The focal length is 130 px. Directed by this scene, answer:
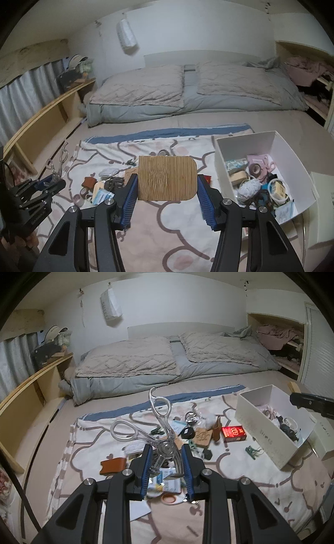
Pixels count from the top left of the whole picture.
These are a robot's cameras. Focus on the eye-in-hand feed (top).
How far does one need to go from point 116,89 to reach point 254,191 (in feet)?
3.150

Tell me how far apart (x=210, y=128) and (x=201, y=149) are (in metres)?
0.171

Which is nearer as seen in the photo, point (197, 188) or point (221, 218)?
point (221, 218)

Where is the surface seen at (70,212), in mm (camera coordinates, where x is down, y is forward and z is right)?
(43, 55, -61)

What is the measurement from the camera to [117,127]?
796 mm

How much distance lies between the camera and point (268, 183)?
12.32 inches

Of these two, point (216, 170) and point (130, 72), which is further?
point (130, 72)

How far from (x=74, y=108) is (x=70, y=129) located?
23.8 centimetres

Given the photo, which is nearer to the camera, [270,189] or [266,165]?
[270,189]

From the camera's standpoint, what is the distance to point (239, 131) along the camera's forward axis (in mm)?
565

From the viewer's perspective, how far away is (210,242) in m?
0.245

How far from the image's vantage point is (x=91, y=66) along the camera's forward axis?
93.4 cm

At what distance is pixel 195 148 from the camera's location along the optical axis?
0.523 m

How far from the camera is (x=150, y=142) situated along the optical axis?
1.853ft

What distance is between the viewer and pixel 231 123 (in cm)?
65.4

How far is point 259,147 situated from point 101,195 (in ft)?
1.903

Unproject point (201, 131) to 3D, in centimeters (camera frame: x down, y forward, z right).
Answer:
(-5.8, 60.0, 15.8)
